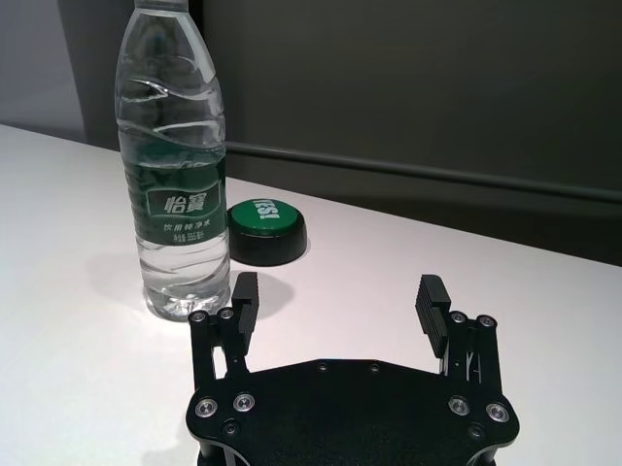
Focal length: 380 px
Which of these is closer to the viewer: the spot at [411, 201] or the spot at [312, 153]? The spot at [312, 153]
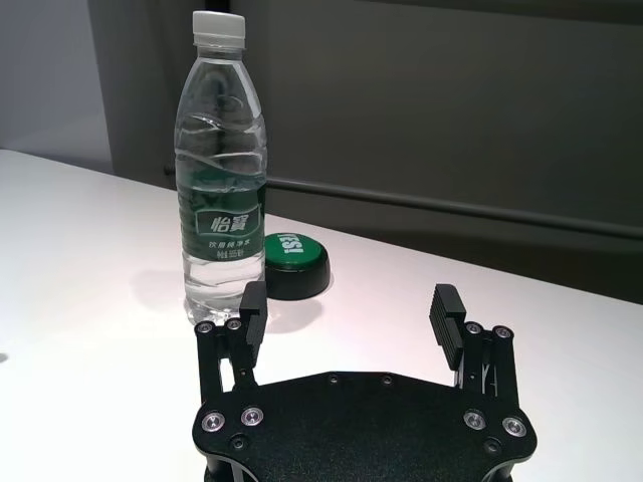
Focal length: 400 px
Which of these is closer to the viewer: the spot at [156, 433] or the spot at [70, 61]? The spot at [156, 433]
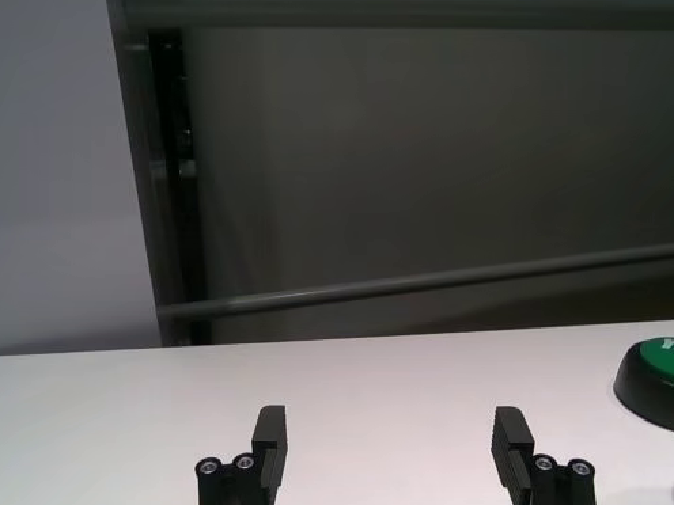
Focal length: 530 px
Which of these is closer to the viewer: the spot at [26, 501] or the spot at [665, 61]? The spot at [26, 501]
